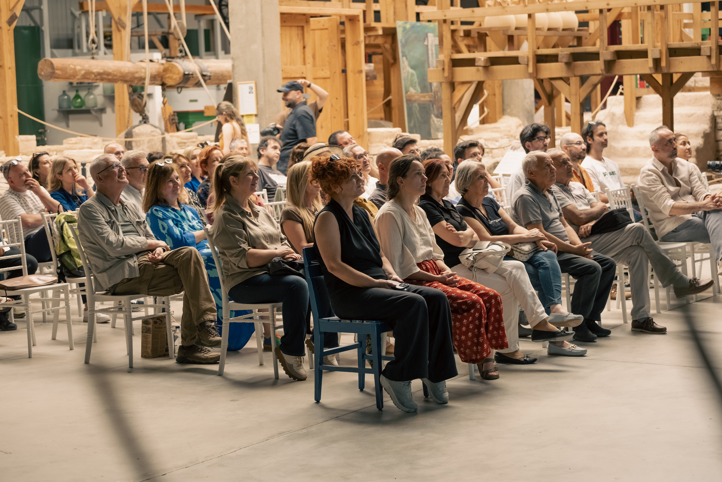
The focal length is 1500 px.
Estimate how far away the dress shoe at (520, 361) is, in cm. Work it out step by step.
Opposite edges: (494, 356), (537, 360)
Actual size parallel to the image plane ≈ 26.8 cm
Apparent size = √((537 − 494)² + (360 − 356)²) = 43 px
Distance = focal length × actual size ÷ apparent size = 1500 × 26.8 ÷ 43 = 934.9 cm
